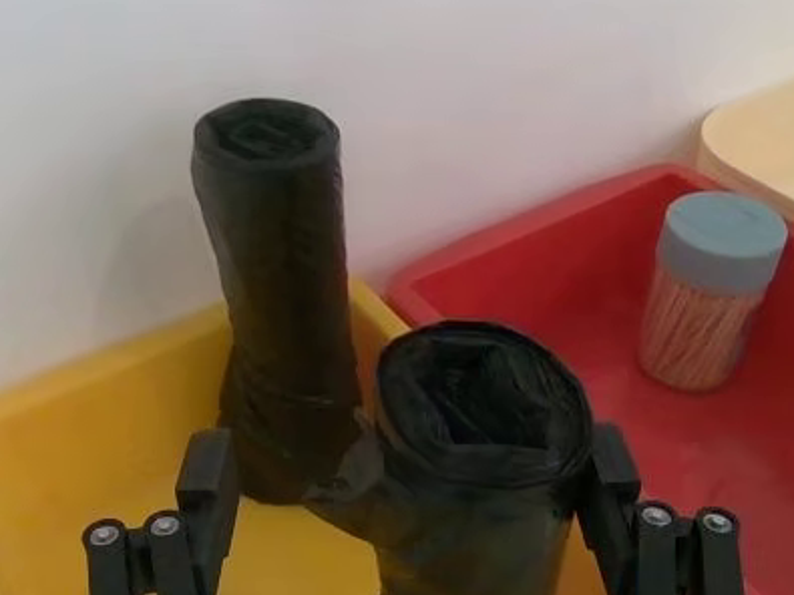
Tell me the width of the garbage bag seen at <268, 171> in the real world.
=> 4.1 centimeters wide.
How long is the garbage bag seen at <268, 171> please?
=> Best guess, 15.4 centimeters.
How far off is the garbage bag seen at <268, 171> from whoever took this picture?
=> Approximately 23.4 centimeters.
